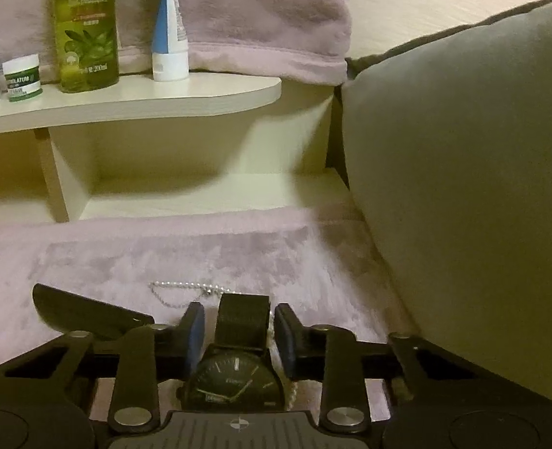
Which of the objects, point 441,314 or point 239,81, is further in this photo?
point 239,81

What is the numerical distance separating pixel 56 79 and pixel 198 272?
0.209 metres

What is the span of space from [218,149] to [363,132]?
0.139m

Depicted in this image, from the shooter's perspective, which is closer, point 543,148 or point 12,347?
point 543,148

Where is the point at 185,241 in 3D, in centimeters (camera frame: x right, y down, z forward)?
(-6.2, 1.1, 24.5)

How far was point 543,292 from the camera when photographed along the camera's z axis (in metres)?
0.113

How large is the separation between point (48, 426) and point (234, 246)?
200 millimetres

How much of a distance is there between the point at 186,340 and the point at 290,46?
25.4 cm

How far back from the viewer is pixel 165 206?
0.964ft

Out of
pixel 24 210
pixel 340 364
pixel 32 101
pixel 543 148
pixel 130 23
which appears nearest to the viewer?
pixel 340 364

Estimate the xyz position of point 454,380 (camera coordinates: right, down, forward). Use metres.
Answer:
(0.039, 0.033, 0.066)

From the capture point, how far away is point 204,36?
0.847 ft

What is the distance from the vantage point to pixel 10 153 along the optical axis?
28.7 centimetres

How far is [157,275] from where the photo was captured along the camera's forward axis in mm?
215

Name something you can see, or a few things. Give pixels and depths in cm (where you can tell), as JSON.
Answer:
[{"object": "grey cushion", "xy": [497, 160], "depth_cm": 13.8}, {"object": "white shelf", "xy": [142, 102], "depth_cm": 20.5}, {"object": "pearl necklace", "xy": [186, 289]}, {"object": "black tube-shaped case", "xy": [84, 311], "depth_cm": 16.4}, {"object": "blue tube", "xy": [169, 0], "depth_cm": 20.9}, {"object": "black watch", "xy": [234, 369]}]

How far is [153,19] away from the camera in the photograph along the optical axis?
24.2cm

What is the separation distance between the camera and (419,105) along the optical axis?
0.192m

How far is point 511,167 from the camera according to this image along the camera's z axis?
13.1 centimetres
